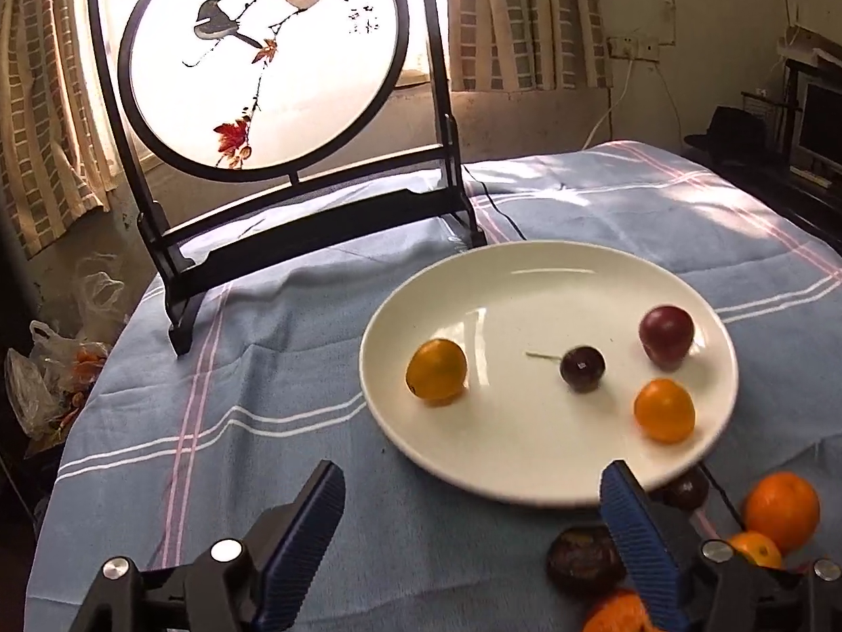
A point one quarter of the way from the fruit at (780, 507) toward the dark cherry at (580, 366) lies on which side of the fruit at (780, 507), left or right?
left
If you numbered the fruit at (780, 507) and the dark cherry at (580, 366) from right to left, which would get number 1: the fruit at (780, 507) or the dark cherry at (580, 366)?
the fruit
